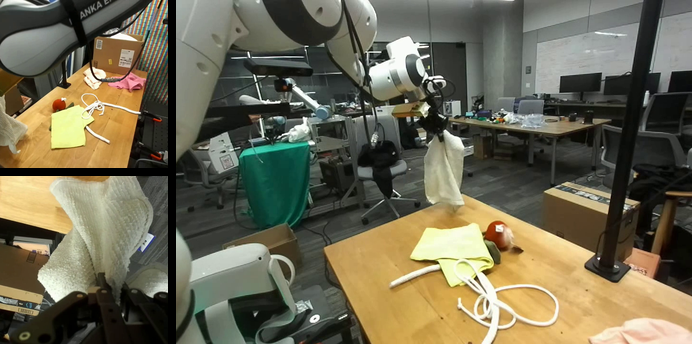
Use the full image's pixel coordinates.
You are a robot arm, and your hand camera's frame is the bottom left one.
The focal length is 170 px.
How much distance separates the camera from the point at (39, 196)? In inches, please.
15.9in
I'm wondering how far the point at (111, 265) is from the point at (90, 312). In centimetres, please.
5.0cm
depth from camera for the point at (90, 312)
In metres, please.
0.122m
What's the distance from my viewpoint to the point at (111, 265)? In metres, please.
0.154m
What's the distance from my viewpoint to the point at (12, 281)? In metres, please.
0.782m
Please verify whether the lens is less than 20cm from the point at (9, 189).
no
